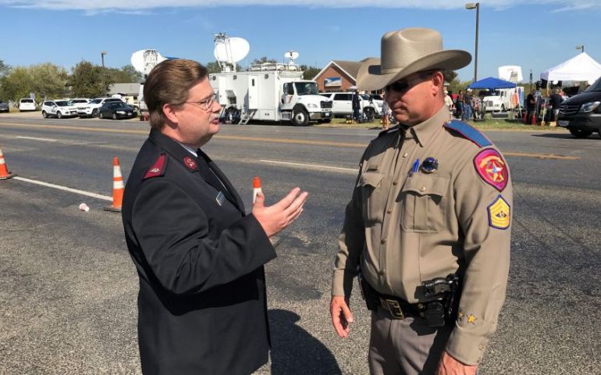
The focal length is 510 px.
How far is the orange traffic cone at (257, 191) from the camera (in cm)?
543.6
